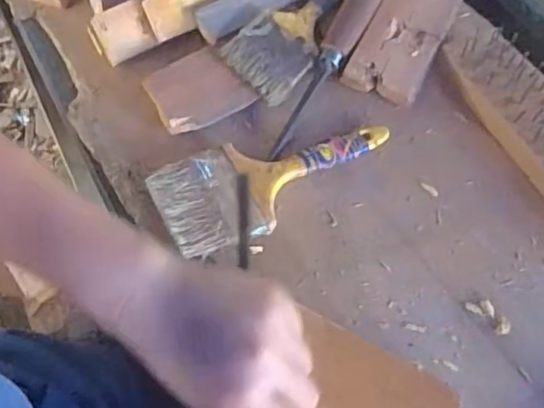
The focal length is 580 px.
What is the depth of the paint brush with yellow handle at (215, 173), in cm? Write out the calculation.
Endpoints: (161, 222), (389, 133)
Actual size ≈ 21.1 cm
Size in pixels = √((389 - 161)² + (222 - 133)²) = 245 px
Depth = focal length × actual size / size in pixels = 580 × 21.1 / 245 = 50.0 cm
